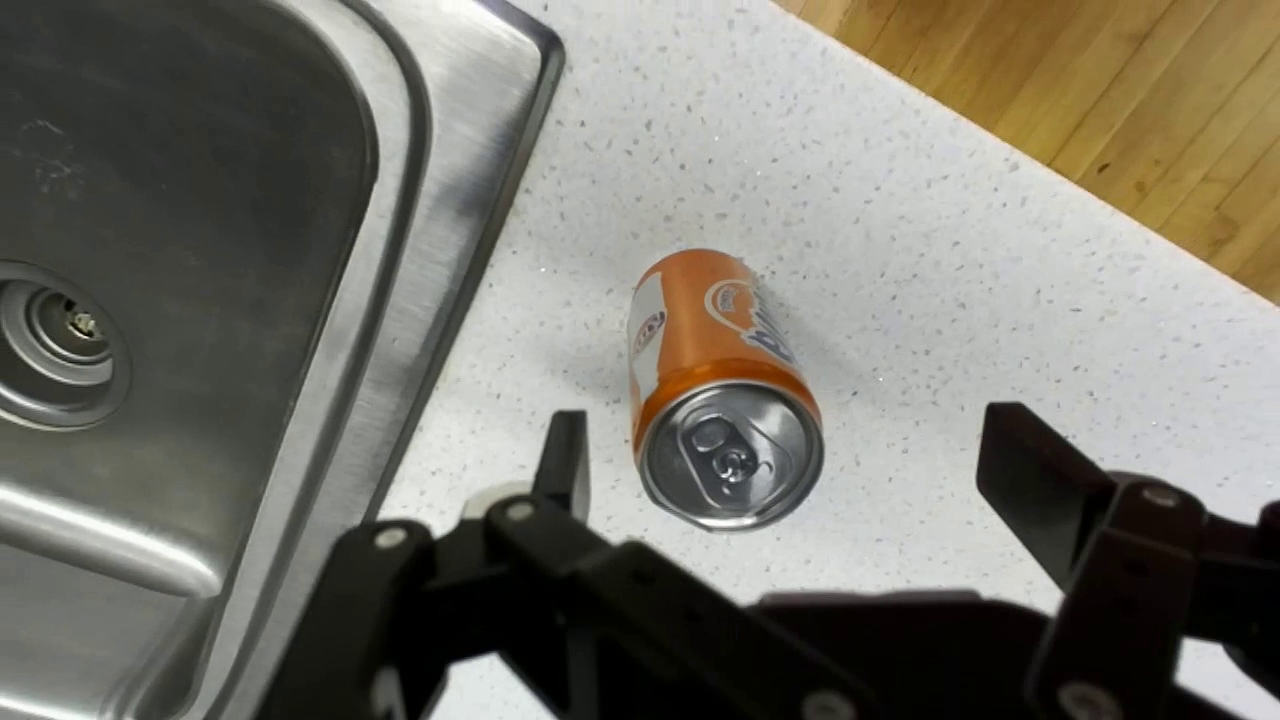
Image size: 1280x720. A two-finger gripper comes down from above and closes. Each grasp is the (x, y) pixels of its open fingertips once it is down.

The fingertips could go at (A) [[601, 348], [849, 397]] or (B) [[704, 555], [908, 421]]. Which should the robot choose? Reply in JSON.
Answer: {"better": "A", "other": "misses"}

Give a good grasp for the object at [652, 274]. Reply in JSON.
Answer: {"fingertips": [[604, 426], [838, 380]]}

